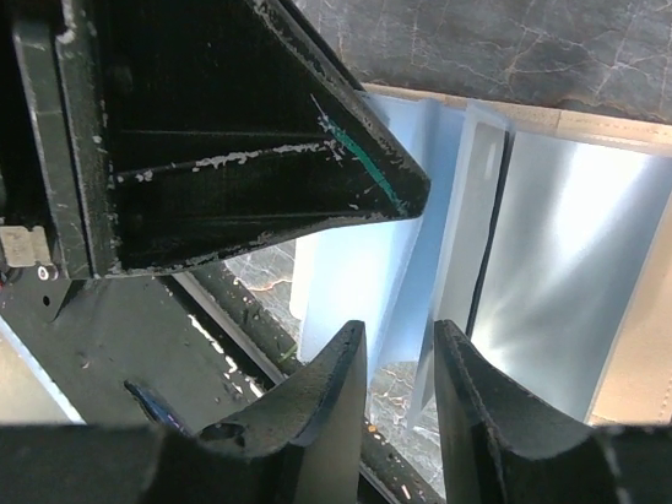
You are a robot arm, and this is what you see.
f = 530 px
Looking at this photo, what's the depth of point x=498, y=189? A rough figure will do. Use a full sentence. The scene depth at point x=498, y=189 is 18 cm.
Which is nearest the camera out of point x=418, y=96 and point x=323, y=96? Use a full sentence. When point x=418, y=96 and point x=323, y=96 are compared by distance to the camera, the closer is point x=323, y=96.
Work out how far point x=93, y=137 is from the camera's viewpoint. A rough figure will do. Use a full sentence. The depth of point x=93, y=137 is 10 cm.
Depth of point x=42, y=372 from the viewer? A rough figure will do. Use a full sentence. The camera sees point x=42, y=372 at a depth of 35 cm.
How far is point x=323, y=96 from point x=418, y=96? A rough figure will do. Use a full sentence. In the real scene, point x=323, y=96 and point x=418, y=96 are separated by 10 cm, point to point.
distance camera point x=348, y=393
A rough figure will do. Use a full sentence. Judging by eye, point x=348, y=393 is 10 cm from the camera.
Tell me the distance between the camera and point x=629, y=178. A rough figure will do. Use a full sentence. From where the picture was taken, point x=629, y=178 is about 16 cm away.
